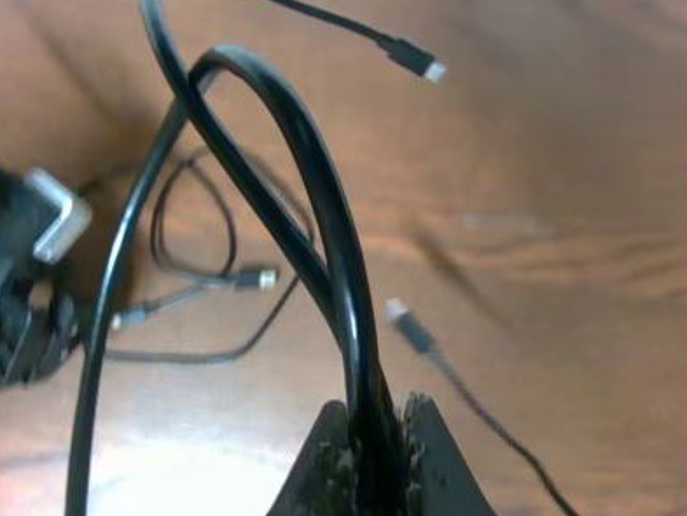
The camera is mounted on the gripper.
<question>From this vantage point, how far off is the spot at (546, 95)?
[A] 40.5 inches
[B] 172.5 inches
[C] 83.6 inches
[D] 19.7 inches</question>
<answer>[D] 19.7 inches</answer>
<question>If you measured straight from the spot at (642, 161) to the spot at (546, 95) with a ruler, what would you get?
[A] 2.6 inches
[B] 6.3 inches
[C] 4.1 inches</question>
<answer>[C] 4.1 inches</answer>
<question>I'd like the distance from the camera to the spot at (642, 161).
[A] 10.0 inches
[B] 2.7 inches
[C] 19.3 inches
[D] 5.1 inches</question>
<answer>[C] 19.3 inches</answer>
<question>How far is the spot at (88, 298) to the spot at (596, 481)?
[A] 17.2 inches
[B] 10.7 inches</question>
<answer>[A] 17.2 inches</answer>
